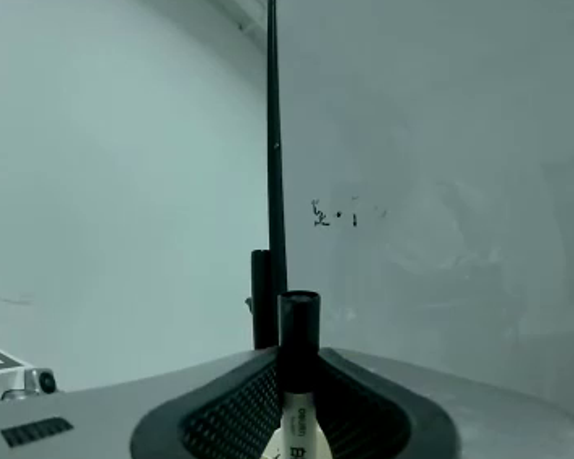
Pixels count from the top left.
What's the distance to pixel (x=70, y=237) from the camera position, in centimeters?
84.3

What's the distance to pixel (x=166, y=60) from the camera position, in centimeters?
135.5

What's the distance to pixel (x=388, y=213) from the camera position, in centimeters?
17.9

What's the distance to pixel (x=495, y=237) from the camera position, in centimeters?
12.6

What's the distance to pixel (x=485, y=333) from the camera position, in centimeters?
12.0

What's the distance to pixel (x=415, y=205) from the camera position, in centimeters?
16.5

